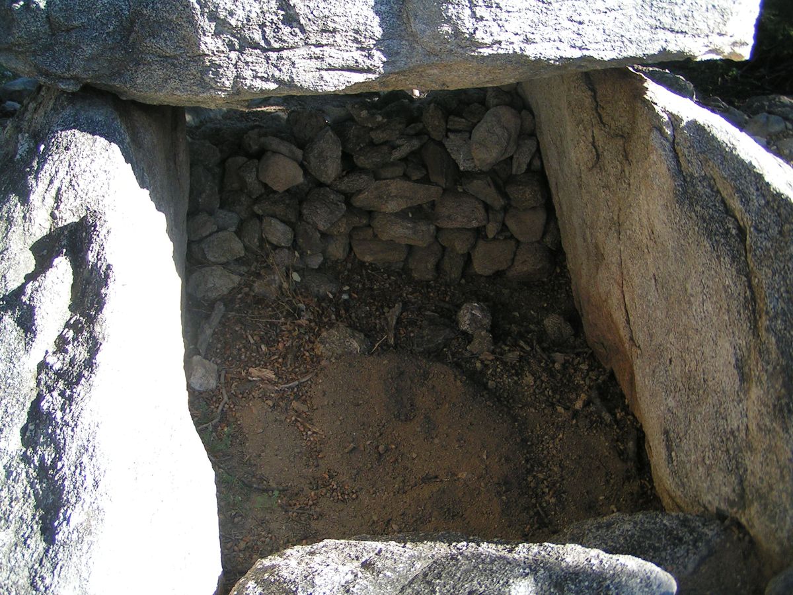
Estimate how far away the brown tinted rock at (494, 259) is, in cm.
327.0
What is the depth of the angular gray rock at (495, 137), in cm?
303.7
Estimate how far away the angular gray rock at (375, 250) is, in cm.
323.8
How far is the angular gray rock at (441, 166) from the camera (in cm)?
310.5
